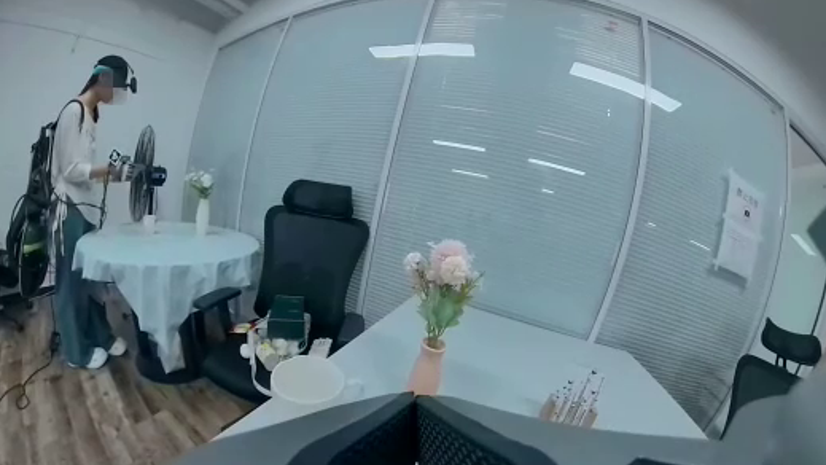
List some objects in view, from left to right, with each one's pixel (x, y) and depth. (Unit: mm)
1. white flower vase: [202, 212], 1100 mm
2. white mug: [306, 381], 331 mm
3. black office chair: [314, 242], 1112 mm
4. pink flower vase: [427, 370], 392 mm

